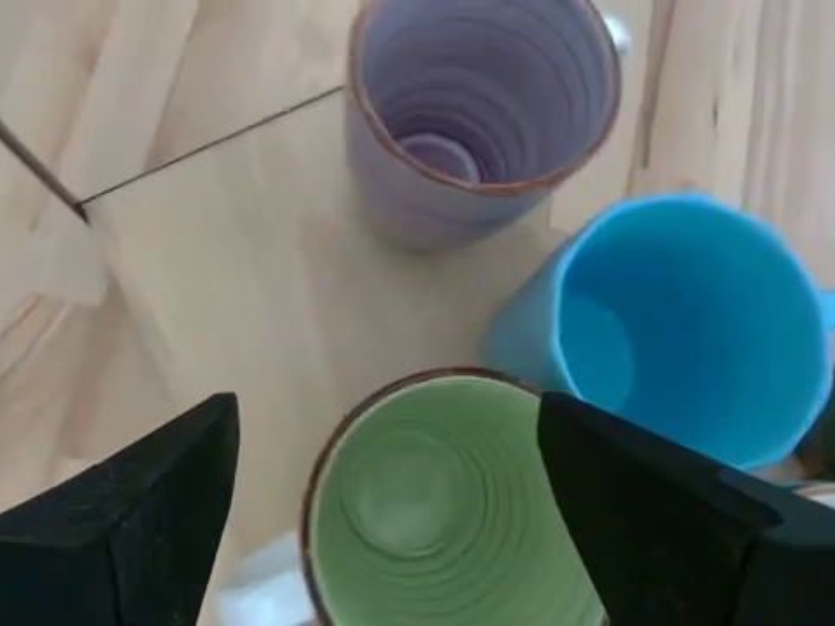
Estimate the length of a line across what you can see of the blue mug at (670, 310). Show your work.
Real size: about 9.1 cm
Edge pixels: (548, 261), (830, 375)
Size in pixels = sqrt((830 - 548)^2 + (375 - 261)^2) = 304 px
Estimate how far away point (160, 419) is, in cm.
29.3
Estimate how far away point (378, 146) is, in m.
0.178
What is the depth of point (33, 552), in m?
0.046
